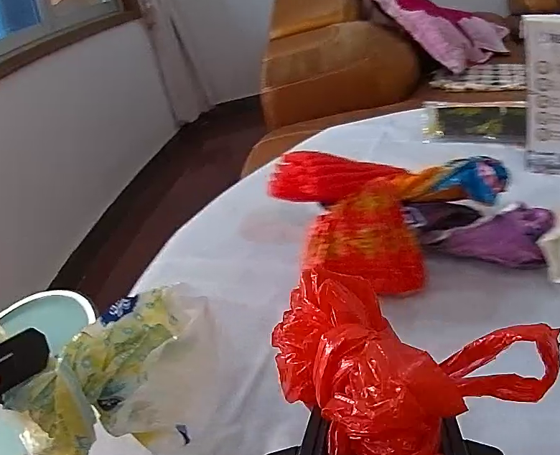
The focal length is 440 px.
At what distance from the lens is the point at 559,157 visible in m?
0.305

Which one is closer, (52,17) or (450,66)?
(450,66)

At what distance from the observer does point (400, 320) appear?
227 mm

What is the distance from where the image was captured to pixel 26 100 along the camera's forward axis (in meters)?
1.471

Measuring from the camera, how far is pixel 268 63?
1255 mm

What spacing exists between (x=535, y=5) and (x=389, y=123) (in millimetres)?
2151

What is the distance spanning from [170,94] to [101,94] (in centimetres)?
64.5

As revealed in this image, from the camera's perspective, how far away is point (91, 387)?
0.155 metres

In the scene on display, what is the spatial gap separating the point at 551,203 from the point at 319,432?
0.887 feet

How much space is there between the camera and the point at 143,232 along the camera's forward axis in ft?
6.277

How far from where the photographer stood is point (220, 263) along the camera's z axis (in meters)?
0.311

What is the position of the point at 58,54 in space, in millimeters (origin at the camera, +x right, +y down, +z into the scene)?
(-983, -771, 1649)

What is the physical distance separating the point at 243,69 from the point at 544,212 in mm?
2649

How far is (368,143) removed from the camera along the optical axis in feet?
1.347

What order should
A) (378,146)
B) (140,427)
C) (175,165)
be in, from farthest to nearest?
(175,165)
(378,146)
(140,427)

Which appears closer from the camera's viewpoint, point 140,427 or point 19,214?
point 140,427

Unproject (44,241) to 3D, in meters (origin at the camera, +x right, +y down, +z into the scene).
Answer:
(-0.903, 0.015, 1.525)
